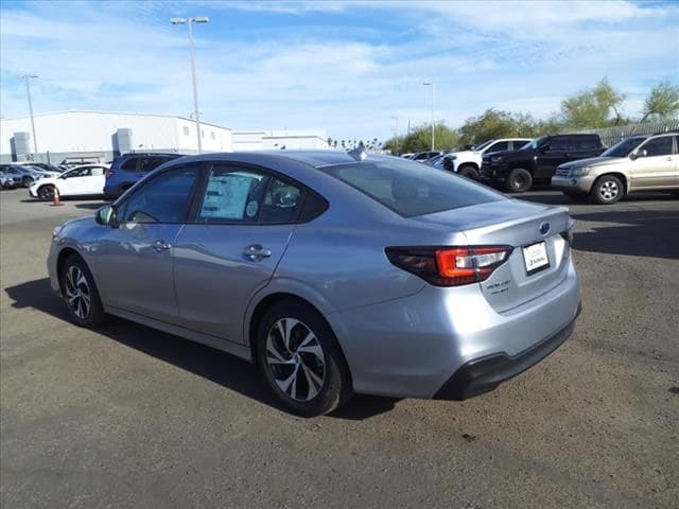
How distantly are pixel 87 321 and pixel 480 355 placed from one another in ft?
12.9

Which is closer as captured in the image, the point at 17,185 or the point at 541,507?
the point at 541,507

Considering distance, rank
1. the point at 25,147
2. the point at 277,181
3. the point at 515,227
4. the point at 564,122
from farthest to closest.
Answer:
the point at 25,147, the point at 564,122, the point at 277,181, the point at 515,227

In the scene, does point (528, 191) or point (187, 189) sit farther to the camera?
point (528, 191)

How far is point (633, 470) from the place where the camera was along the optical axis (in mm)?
2803

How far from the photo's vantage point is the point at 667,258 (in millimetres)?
7207

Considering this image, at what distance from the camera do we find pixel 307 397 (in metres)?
3.48

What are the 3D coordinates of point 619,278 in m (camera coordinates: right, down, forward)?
(3.15, 0.27, 6.42)

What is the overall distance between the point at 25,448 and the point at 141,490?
3.38 ft

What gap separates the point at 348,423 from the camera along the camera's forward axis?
343cm

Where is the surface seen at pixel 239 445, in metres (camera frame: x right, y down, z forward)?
(-0.57, 1.09, 3.26)

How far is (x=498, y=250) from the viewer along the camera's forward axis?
295 centimetres

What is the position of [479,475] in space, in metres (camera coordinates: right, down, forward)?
(0.69, 1.10, 2.84)

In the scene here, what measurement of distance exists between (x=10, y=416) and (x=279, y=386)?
1.87 meters

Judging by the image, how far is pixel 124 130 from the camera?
7662cm

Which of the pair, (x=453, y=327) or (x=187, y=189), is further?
(x=187, y=189)

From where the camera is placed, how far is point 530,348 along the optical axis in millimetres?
3119

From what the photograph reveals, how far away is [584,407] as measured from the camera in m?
3.46

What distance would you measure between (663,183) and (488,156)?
614 centimetres

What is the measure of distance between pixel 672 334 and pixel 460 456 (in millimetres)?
2546

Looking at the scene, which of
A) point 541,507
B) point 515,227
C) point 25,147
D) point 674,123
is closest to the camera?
point 541,507

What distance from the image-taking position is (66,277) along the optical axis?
18.3 ft

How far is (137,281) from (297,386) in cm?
181
